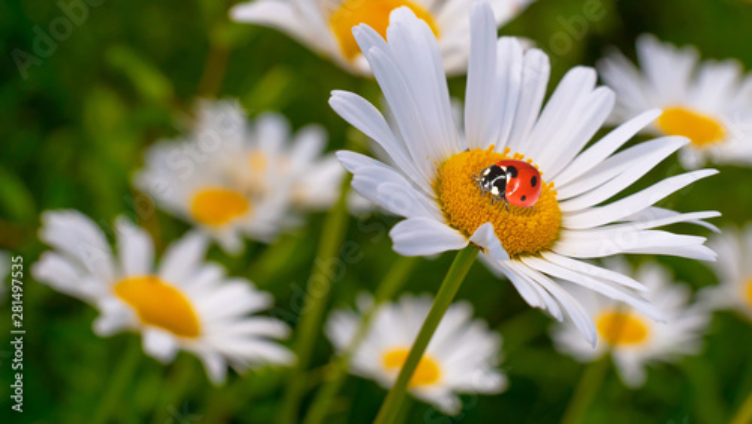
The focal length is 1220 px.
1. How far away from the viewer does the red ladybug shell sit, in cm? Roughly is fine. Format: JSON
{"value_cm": 14}
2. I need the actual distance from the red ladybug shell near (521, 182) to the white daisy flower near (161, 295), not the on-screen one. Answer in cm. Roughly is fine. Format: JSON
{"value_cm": 8}
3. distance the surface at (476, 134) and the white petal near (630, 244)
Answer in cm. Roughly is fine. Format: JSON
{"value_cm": 3}
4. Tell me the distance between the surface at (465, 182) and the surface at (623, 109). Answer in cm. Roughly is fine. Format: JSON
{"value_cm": 12}
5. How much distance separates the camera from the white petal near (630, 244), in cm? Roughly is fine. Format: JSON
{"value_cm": 13}
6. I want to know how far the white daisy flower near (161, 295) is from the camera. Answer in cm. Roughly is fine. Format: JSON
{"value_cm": 19}
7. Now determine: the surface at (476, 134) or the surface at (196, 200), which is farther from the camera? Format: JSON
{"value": "surface at (196, 200)"}
